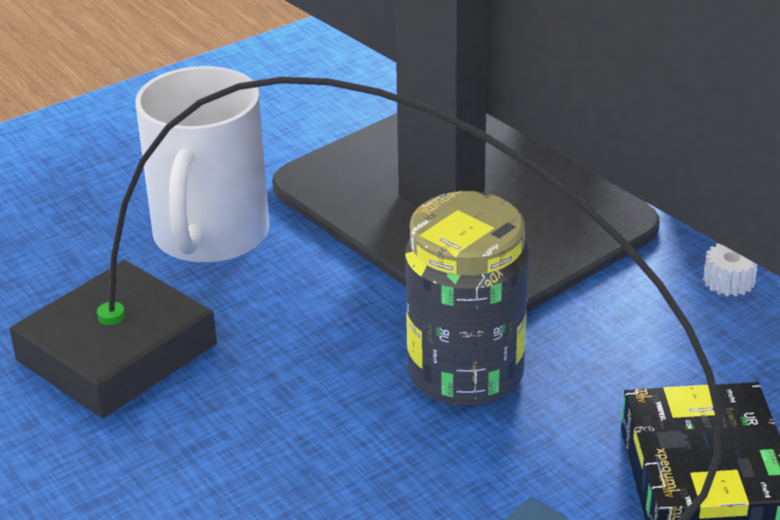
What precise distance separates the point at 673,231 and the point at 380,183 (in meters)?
0.194

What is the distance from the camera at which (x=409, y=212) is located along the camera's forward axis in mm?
1027

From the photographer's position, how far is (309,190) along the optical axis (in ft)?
3.443

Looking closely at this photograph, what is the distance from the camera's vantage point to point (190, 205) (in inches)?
38.56

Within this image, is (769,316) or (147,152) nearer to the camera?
(147,152)

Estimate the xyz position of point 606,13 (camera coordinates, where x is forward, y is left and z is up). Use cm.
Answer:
(86.0, -11.7, 13.3)

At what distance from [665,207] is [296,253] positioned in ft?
0.809

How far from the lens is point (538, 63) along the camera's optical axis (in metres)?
0.921

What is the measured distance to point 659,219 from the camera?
3.340 feet

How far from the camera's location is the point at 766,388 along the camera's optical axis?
0.897 meters

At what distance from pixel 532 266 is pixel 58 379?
0.956 ft

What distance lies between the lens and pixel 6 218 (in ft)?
3.437

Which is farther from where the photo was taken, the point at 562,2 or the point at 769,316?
the point at 769,316

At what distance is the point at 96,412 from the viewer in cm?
88.6

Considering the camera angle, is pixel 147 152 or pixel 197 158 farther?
pixel 197 158

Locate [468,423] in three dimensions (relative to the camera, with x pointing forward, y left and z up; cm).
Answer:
(87.8, -4.3, -9.0)

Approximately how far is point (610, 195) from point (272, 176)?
0.747 feet
